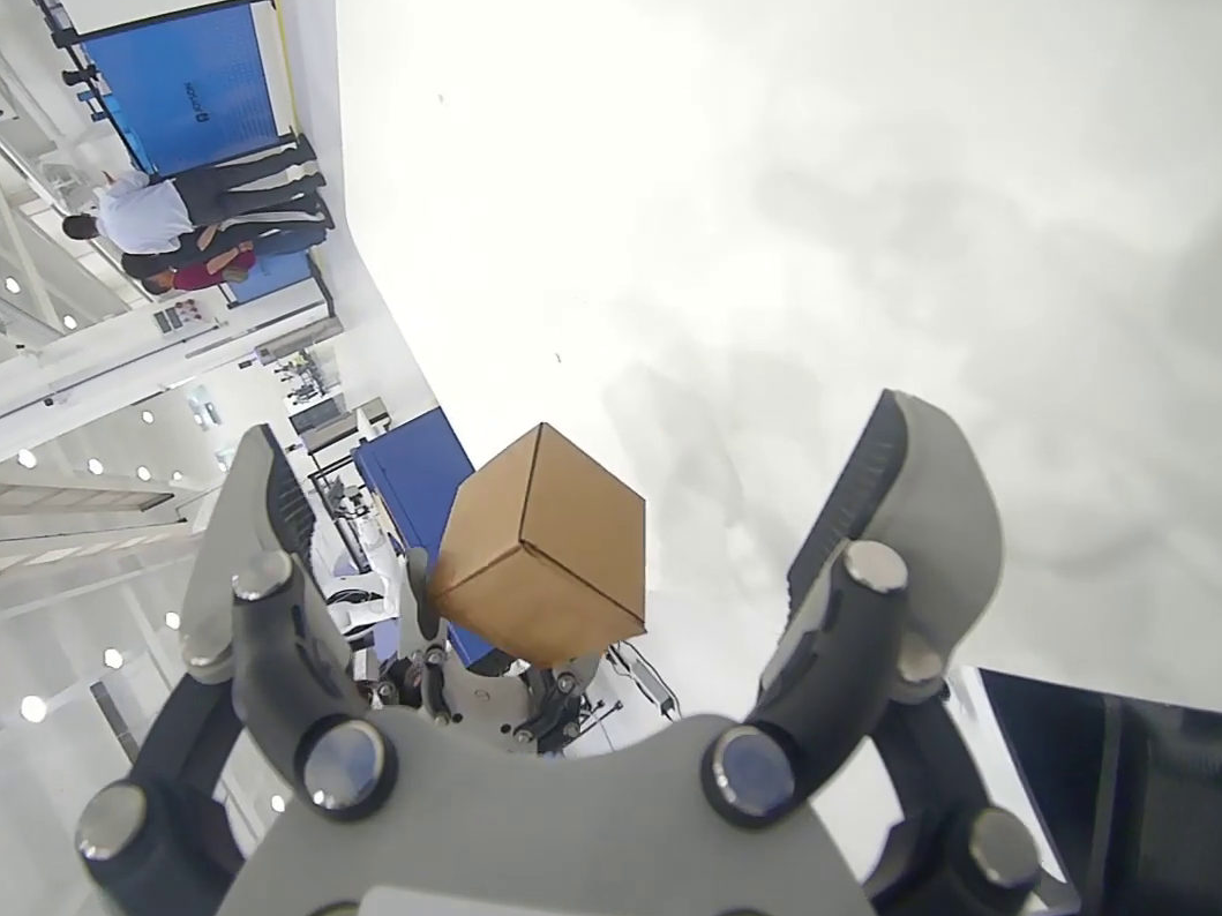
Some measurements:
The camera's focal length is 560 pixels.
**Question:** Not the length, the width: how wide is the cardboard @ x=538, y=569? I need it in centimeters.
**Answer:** Roughly 12.2 centimeters.

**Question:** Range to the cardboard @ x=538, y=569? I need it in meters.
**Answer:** The camera is 0.252 meters from the cardboard @ x=538, y=569.

